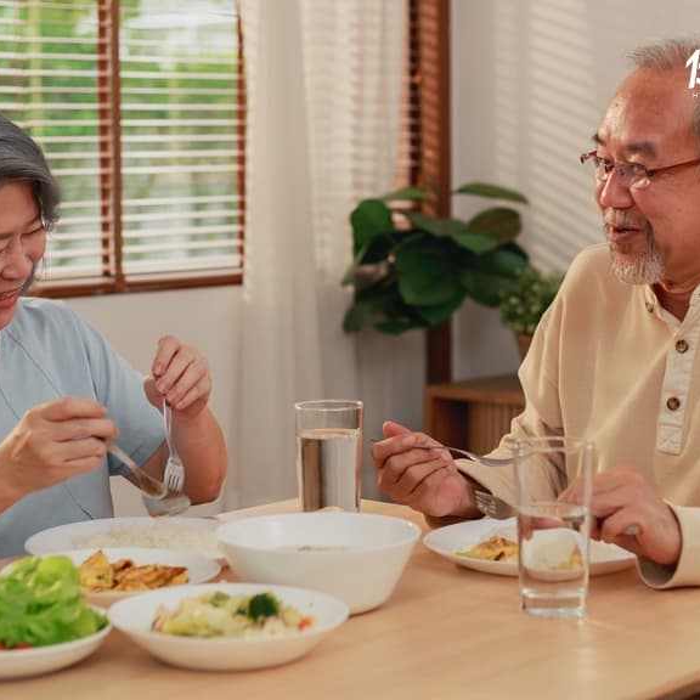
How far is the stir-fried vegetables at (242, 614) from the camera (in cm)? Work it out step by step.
Endpoints: (151, 621), (314, 621)
Real size: about 15.3 cm
Size in pixels = 314 - 151 = 163 px
Focal length: about 1500 px
Depth = focal length * real size / size in pixels = 1500 * 15.3 / 163 = 140.8 cm
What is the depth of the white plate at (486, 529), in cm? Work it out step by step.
Endpoints: (430, 551), (620, 548)
Real size: about 23.4 cm
Size in pixels = sqrt((620 - 430)^2 + (551 - 548)^2) = 190 px
Depth = focal length * real size / size in pixels = 1500 * 23.4 / 190 = 184.7 cm
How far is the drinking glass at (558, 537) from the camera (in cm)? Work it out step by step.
Endpoints: (553, 437), (553, 616)
Real size: about 18.4 cm
Size in pixels = 616 - 437 = 179 px
Depth = focal length * real size / size in pixels = 1500 * 18.4 / 179 = 154.2 cm
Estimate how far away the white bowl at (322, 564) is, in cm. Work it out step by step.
Endpoints: (217, 532), (413, 551)
Real size: about 20.9 cm
Size in pixels = sqrt((413 - 217)^2 + (551 - 532)^2) = 197 px
Depth = focal length * real size / size in pixels = 1500 * 20.9 / 197 = 159.1 cm
